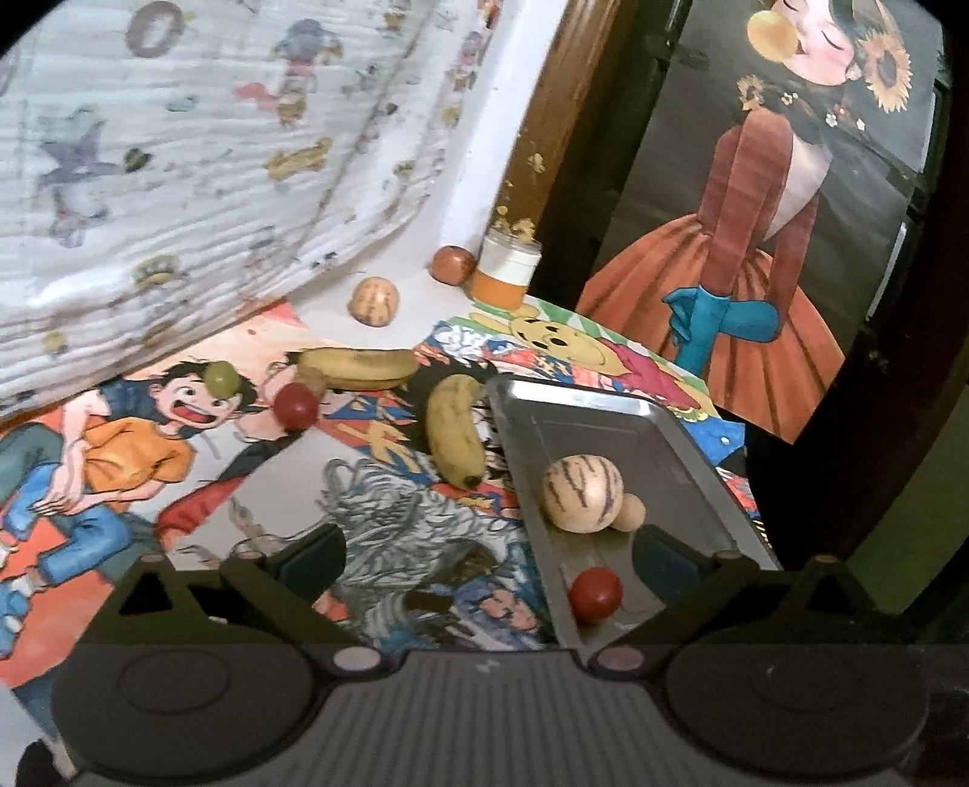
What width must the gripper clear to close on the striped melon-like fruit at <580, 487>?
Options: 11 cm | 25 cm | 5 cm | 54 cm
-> 5 cm
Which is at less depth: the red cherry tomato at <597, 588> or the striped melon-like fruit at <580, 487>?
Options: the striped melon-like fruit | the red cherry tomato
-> the red cherry tomato
